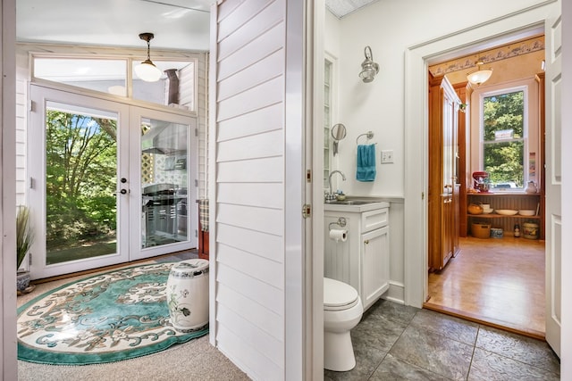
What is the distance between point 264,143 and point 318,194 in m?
0.39

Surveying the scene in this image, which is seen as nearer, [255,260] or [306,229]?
[306,229]

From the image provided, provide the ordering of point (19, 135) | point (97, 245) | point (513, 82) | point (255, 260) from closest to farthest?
1. point (255, 260)
2. point (19, 135)
3. point (97, 245)
4. point (513, 82)

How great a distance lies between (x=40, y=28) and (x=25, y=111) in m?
0.82

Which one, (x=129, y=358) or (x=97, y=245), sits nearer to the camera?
(x=129, y=358)

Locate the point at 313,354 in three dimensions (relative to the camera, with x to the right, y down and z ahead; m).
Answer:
(0.12, 0.73, 1.16)

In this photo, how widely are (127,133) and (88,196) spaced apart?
90 cm

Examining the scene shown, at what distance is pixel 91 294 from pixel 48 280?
2.62 ft

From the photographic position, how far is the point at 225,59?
158 cm

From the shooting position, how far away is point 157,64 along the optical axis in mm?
3688

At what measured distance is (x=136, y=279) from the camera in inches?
110

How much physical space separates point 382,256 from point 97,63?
3868mm

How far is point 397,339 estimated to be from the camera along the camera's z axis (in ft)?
5.74

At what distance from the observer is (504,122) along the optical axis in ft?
17.4

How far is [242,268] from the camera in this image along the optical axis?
1455 mm

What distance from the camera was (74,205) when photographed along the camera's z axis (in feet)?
9.94

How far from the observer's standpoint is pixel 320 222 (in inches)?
47.5

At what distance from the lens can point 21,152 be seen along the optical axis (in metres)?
2.66

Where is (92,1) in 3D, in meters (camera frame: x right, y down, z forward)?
(-1.69, -1.65, 2.28)

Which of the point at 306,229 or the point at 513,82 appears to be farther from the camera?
the point at 513,82

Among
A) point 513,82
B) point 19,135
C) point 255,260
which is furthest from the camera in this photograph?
point 513,82

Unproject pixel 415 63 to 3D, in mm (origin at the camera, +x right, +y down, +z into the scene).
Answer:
(1096, -1077, 2221)

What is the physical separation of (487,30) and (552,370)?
219cm
